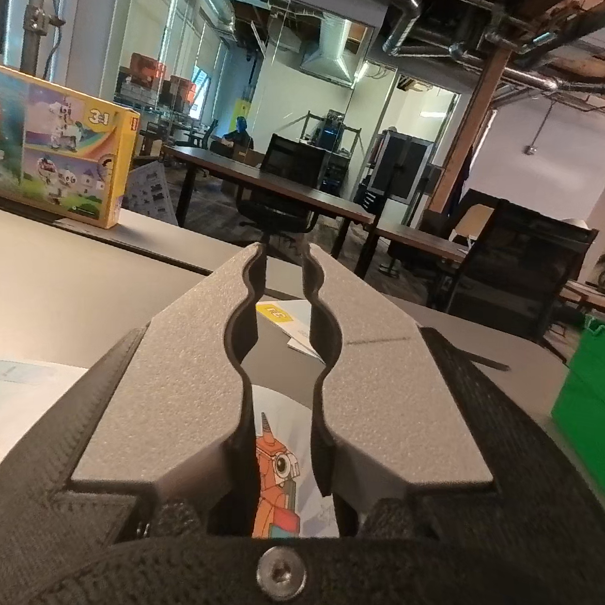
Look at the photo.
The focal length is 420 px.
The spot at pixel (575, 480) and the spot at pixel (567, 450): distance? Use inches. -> About 14.2 inches.
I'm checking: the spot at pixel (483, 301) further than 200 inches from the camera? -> No.
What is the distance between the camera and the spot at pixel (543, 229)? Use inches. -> About 72.2 inches.
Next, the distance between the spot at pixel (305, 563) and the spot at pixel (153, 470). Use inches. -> About 1.1 inches.
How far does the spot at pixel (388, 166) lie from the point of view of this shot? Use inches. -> About 81.5 inches.
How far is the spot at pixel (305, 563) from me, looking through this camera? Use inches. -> About 2.1 inches.
